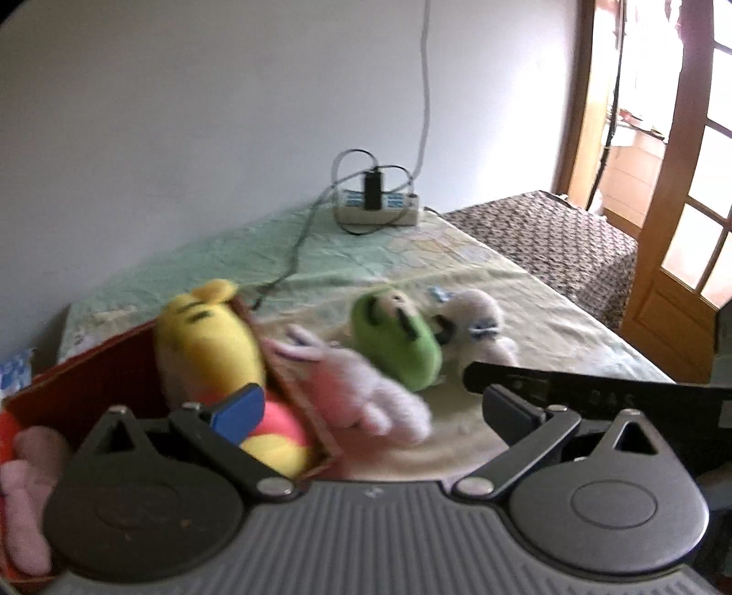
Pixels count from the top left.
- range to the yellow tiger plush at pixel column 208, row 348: 18.4 centimeters
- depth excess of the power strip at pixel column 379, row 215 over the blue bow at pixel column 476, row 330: 27.5 centimeters
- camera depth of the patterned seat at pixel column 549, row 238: 89.1 centimeters
